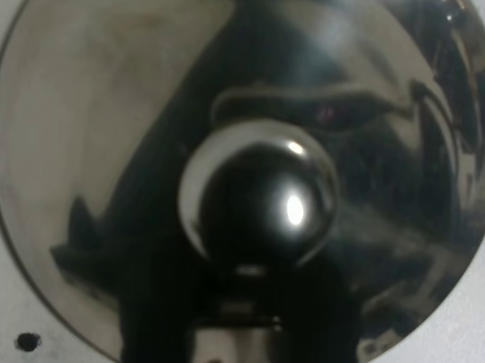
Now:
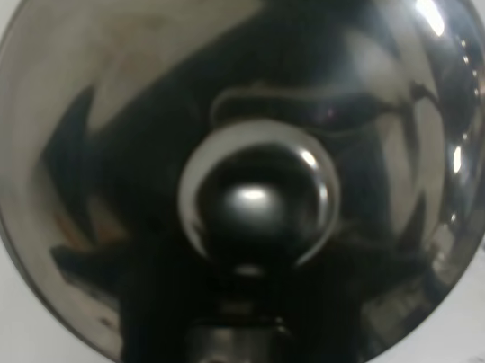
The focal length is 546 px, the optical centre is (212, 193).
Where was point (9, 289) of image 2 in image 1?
out of view
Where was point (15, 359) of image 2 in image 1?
out of view
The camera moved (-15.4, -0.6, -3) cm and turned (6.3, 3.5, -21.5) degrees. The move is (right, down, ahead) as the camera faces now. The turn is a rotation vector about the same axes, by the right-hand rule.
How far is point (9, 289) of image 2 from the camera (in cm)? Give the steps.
Match in image 1: out of view, so can't triangulate
Estimated depth ≈ 25.2 cm
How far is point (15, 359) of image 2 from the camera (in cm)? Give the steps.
Match in image 1: out of view, so can't triangulate
Estimated depth ≈ 25.4 cm
